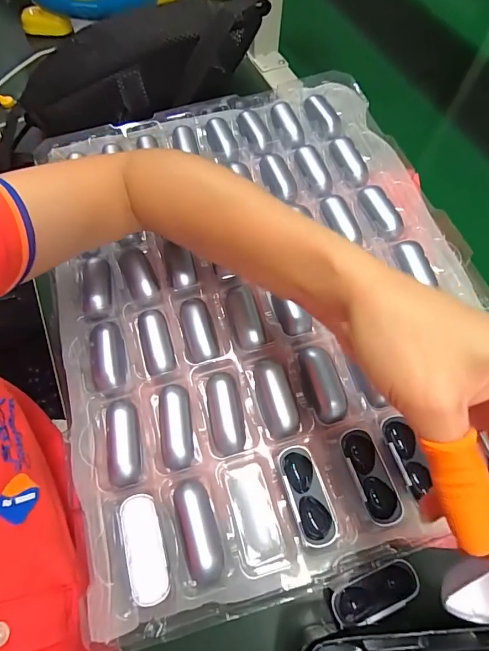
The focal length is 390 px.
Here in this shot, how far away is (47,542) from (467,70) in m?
0.953

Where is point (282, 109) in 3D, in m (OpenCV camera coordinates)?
(0.039, -0.231, 0.422)

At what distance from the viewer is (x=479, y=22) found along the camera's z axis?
68.7cm

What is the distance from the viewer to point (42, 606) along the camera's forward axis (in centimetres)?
22.7

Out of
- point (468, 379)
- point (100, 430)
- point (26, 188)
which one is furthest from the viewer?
point (100, 430)

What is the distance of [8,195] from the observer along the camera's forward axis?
0.224 metres

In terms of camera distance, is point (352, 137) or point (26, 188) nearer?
point (26, 188)

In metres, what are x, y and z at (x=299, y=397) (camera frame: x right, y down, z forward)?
(0.039, 0.052, 0.288)

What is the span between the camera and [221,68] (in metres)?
0.475

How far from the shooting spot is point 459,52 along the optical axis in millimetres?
737

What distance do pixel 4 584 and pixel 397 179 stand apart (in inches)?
16.64

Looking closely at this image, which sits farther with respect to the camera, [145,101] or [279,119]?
[145,101]

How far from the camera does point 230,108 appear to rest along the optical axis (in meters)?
0.427

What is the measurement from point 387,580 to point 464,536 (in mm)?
159

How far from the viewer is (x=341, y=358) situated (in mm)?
317

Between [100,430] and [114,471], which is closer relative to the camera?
[114,471]

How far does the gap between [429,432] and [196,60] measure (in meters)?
0.483

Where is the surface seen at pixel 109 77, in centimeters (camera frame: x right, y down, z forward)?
(-15.4, -28.3, 44.0)

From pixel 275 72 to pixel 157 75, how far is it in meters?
0.169

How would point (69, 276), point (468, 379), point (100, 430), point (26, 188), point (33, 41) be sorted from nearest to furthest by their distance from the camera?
1. point (468, 379)
2. point (26, 188)
3. point (100, 430)
4. point (69, 276)
5. point (33, 41)

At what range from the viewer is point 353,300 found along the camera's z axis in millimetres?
172

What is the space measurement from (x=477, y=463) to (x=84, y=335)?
278 mm

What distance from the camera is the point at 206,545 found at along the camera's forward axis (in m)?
0.251
